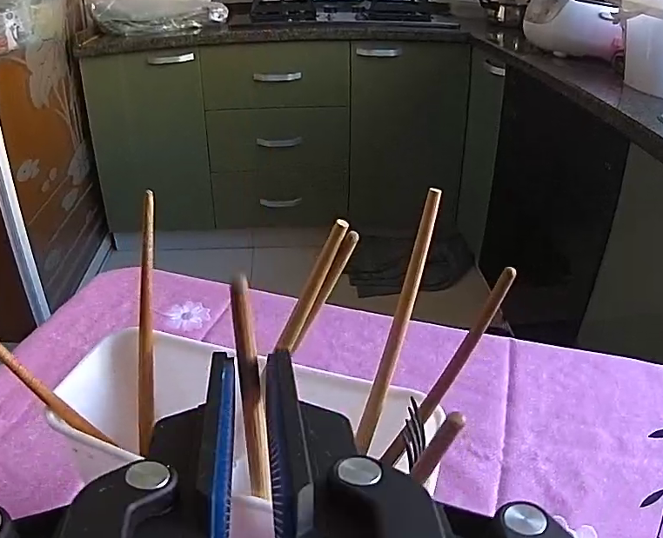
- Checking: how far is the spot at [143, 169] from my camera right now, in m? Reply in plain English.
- It's 1.7 metres away.
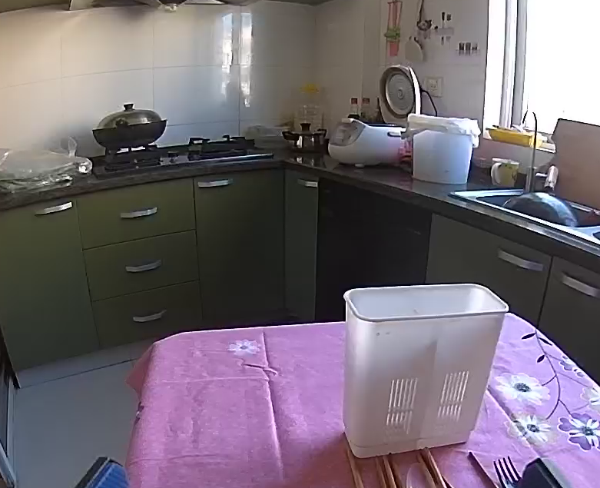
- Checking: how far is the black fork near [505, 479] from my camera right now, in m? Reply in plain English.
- It's 0.4 metres away.
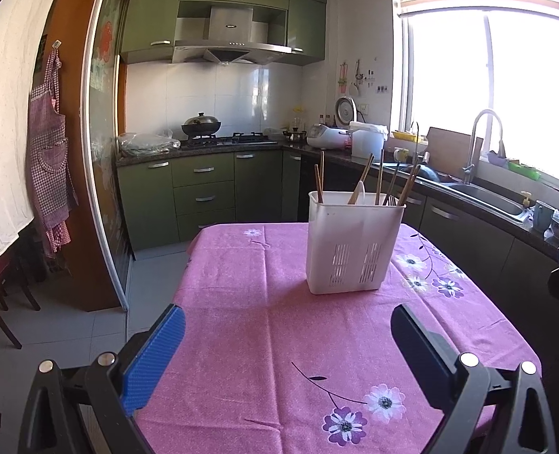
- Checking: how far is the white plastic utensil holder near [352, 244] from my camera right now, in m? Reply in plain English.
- It's 0.4 metres away.
